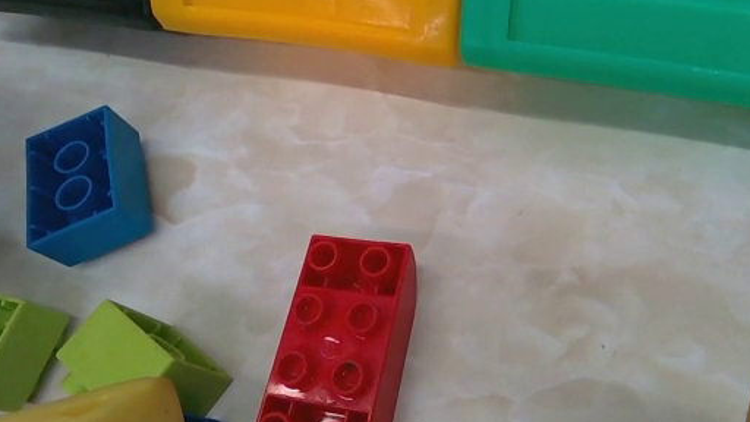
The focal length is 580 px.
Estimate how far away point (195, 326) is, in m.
0.189
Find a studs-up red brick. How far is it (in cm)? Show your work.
Location: (333, 389)
Edge pixels: (280, 340), (401, 370)
Span in pixels = √((401 − 280)² + (370 − 340)²) = 125 px
Actual span ≈ 3.5 cm
Distance = focal length × actual span / span in pixels = 580 × 3.5 / 125 = 16.2 cm
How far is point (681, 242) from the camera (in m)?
0.176
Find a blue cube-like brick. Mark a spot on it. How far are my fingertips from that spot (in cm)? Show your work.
Where the fingertips would meet: pixel (465, 407), depth ≈ 9.3 cm
Blue cube-like brick: pixel (88, 205), depth ≈ 19.3 cm
Forward = object depth − fingertip depth = 19.3 − 9.3 = 10.0 cm
Right of the fingertips ≈ -12.7 cm
Down from the fingertips ≈ -3.0 cm
Distance = √(forward² + right² + down²) = √(10.0² + (-12.7)² + (-3.0)²) = 16.4 cm
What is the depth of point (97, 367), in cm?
15.3
